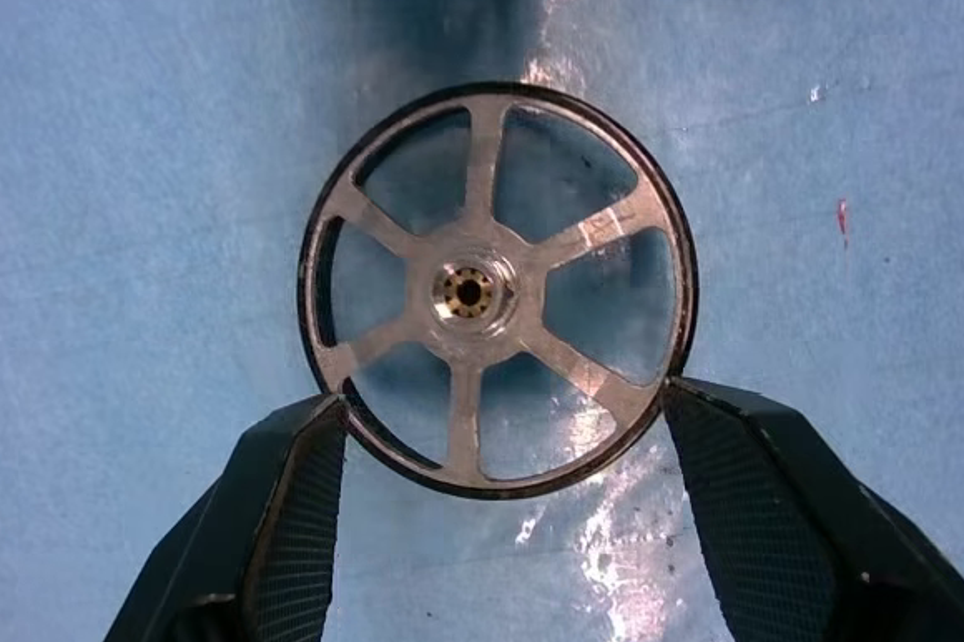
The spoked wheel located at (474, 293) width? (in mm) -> 90
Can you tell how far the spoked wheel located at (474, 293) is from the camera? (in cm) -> 13.5
